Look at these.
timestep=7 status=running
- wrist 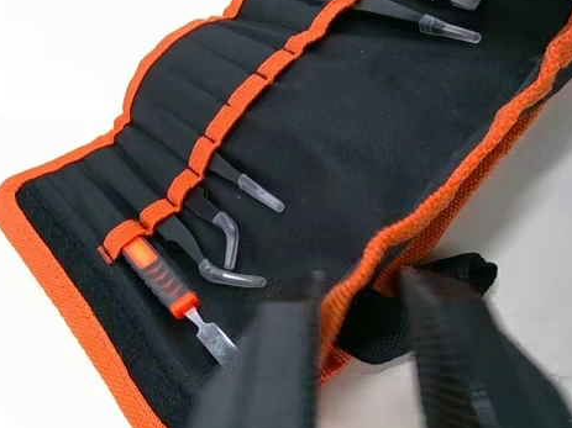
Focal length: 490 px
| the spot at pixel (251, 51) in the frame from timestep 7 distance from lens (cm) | 19.6 |
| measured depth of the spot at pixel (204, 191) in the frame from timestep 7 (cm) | 16.9 |
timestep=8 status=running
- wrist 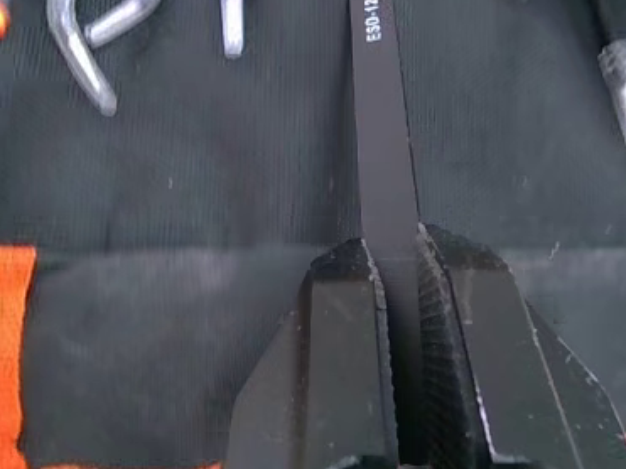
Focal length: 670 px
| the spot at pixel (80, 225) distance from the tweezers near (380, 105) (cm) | 5.6 |
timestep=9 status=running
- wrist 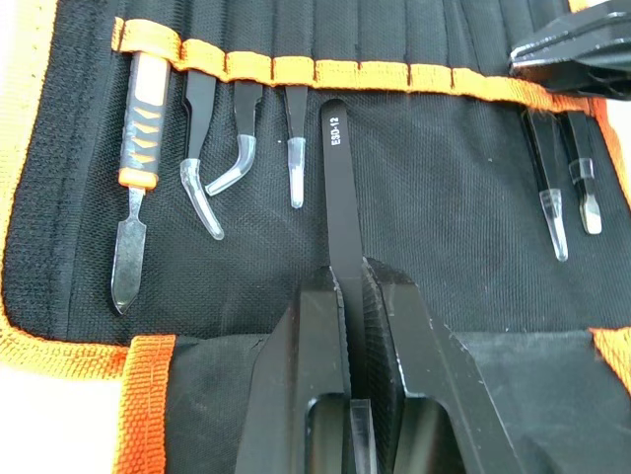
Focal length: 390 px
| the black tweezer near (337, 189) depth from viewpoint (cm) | 11.5 |
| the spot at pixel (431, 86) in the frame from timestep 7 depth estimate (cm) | 15.9 |
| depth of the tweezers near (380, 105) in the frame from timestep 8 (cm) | 11.5 |
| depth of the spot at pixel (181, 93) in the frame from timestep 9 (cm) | 11.8 |
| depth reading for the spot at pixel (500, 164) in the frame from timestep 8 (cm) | 13.3 |
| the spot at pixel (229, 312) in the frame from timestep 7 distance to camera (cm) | 14.1 |
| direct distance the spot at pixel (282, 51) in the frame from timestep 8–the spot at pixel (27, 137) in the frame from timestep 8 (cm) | 4.9 |
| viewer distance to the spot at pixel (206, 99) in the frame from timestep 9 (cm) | 11.7 |
